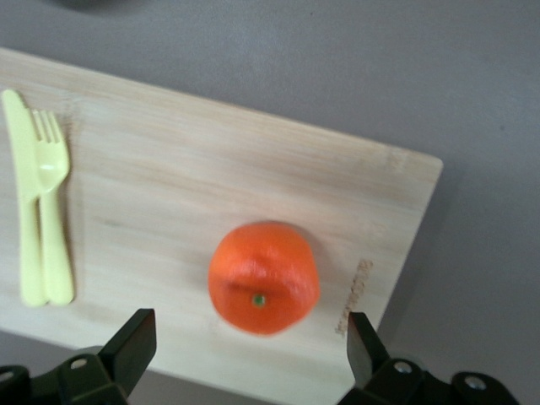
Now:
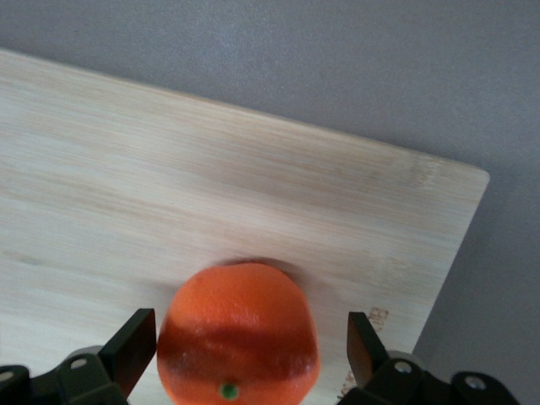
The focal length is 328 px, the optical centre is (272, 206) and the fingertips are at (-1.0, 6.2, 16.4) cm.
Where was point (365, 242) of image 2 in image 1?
[355, 210]
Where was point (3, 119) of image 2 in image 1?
[101, 121]
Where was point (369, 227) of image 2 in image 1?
[357, 199]
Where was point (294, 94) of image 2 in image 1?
[305, 104]
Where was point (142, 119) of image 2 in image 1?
[198, 121]
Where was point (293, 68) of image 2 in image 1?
[304, 86]
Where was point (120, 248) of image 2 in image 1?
[177, 214]
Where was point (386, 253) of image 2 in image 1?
[370, 218]
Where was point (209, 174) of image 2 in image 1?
[245, 160]
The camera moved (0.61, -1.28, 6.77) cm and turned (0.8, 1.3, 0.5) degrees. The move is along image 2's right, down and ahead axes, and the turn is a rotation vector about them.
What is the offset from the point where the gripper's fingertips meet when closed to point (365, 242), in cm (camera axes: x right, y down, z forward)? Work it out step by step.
Same point in image 1: (355, 210)
Lens distortion: small
With the camera's turn undone = (355, 210) rotated by (-0.8, -1.3, -0.5) degrees = (347, 214)
Disparity in y = 214 − 242 = -28 px
Pixels from centre = 214 − 206 = 8 px
Depth = (focal length × move down − pixels from centre × move ahead) / disparity = (328 × (-1.28) − 8 × 6.77) / (-28) = (-419.84 − 54.16) / (-28) = -474 / (-28) = 16.9 cm
Right of the camera = (x − centre x) × depth / focal length = (365 − 272) × 16.9 / 328 = 4.8 cm
Down from the camera = (y − centre y) × depth / focal length = (242 − 206) × 16.9 / 328 = 1.9 cm
From the fingertips = (right, down, depth) − fingertips = (4.8, 1.9, 16.9) − (-1.0, 6.2, 16.4) = (5.8, -4.3, 0.5) cm
Between the fingers? no
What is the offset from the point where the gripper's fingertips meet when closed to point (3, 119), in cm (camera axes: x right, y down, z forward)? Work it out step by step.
Same point in image 1: (101, 121)
Lens distortion: small
With the camera's turn undone = (101, 121) rotated by (-0.8, -1.3, -0.5) degrees = (91, 126)
Disparity in x = 91 − 3 = 88 px
Pixels from centre = 91 − 272 = -181 px
Depth = (focal length × move right − pixels from centre × move ahead) / disparity = (328 × 0.61 − (-181) × 6.77) / 88 = (200.08 − (-1225.37)) / 88 = 1425.45 / 88 = 16.2 cm
Right of the camera = (x − centre x) × depth / focal length = (3 − 272) × 16.2 / 328 = -13.3 cm
Down from the camera = (y − centre y) × depth / focal length = (119 − 206) × 16.2 / 328 = -4.3 cm
From the fingertips = (right, down, depth) − fingertips = (-13.3, -4.3, 16.2) − (-1.0, 6.2, 16.4) = (-12.3, -10.5, -0.2) cm
Between the fingers? no
